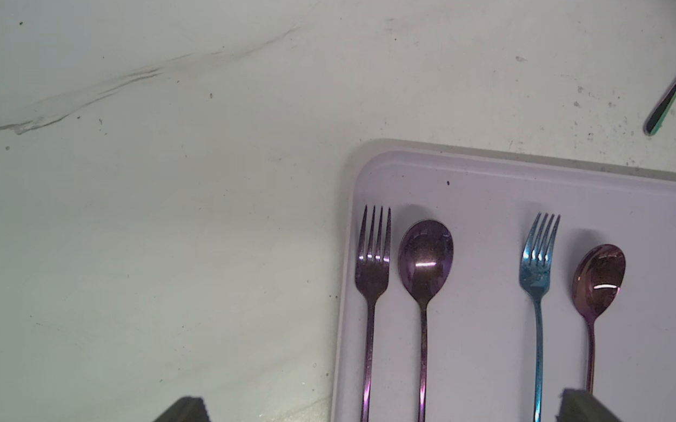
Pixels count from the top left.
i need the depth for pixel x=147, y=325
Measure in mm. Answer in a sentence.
The z-distance from the camera to pixel x=147, y=325 is 242 millimeters.
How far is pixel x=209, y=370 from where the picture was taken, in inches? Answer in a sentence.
The range from the camera to pixel x=209, y=370 is 9.5 inches.
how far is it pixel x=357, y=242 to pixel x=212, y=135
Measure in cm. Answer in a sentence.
Taking depth into account, pixel x=357, y=242 and pixel x=212, y=135 are 12.3 centimeters apart.
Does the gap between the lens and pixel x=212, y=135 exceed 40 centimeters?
No
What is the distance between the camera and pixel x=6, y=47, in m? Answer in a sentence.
The z-distance from the camera to pixel x=6, y=47 is 0.248 meters.
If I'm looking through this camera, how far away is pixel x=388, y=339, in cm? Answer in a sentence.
The distance between the lens and pixel x=388, y=339 is 25.3 centimeters.
